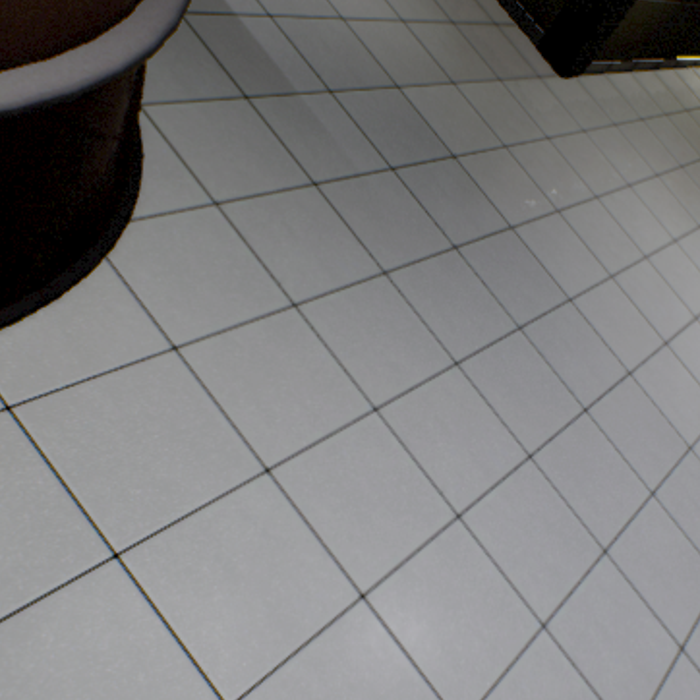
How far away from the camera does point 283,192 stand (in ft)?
9.13

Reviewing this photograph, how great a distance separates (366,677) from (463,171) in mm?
2663

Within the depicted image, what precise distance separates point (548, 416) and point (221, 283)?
1.45 m

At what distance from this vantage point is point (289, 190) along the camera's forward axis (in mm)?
2805

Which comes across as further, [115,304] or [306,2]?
[306,2]

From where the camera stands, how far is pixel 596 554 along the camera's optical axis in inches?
91.1

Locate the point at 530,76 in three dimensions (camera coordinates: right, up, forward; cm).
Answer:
(129, 187, 453)

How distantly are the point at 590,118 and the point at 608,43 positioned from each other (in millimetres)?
672

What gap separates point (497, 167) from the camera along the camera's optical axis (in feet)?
12.0

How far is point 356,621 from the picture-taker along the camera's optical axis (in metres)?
1.80

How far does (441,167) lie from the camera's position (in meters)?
3.41

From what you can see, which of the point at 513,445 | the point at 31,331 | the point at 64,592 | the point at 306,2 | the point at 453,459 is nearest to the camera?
the point at 64,592

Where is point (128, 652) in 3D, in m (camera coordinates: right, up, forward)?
(-0.55, -0.77, 1.56)

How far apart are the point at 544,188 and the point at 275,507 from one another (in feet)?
8.92

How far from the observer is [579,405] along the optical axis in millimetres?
2790

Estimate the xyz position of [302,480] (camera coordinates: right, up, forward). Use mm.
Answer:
(-148, -434, 2022)

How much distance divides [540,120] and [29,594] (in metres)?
3.95

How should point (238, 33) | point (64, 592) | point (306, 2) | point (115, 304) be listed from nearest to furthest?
point (64, 592) < point (115, 304) < point (238, 33) < point (306, 2)

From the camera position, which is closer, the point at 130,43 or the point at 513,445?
the point at 130,43

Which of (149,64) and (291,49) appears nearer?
(149,64)

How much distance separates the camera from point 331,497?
2.02 metres

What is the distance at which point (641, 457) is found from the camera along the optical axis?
2759 millimetres

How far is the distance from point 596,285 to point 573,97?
192 centimetres
